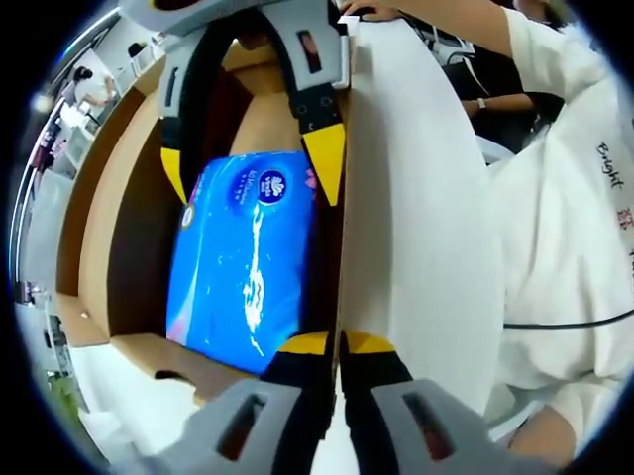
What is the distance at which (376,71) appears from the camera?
22.7cm

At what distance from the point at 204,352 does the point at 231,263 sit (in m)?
0.058

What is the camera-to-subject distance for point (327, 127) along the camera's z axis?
9.1 cm

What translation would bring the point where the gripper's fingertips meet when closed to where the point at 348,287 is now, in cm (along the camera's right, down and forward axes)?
(1.8, -1.4, 3.5)

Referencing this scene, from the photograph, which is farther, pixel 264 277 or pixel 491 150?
pixel 491 150

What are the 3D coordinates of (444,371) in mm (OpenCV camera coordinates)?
(100, 113, 134)

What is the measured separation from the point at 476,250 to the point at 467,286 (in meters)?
0.035

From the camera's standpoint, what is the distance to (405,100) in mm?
208

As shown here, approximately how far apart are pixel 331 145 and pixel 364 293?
11.0 cm

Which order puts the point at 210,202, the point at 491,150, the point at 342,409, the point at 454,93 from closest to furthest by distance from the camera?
the point at 210,202 < the point at 342,409 < the point at 454,93 < the point at 491,150

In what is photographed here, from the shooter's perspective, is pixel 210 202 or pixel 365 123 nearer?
pixel 210 202

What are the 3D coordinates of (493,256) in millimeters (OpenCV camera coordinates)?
(159, 15, 155)

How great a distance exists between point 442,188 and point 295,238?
151mm

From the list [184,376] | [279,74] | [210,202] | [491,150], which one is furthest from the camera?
[491,150]

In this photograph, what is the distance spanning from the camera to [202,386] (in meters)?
0.070

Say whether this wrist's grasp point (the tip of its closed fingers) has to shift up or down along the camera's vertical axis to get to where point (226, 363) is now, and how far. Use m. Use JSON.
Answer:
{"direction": "down", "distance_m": 0.019}

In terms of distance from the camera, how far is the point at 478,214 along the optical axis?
0.166 m

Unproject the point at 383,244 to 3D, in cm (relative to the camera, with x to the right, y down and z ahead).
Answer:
(4.5, 0.3, 16.6)

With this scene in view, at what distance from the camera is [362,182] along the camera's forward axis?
181mm

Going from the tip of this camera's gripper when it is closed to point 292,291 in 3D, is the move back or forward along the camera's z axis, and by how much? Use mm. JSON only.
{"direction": "back", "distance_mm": 23}

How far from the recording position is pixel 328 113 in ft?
0.289

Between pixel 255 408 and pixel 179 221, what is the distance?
6.63 inches

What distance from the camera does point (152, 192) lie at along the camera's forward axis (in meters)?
0.127

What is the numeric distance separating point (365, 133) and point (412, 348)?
0.208 metres

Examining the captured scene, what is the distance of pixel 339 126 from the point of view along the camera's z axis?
9.1 centimetres

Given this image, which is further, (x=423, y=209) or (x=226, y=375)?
(x=423, y=209)

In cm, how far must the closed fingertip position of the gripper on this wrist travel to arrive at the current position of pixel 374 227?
8.7
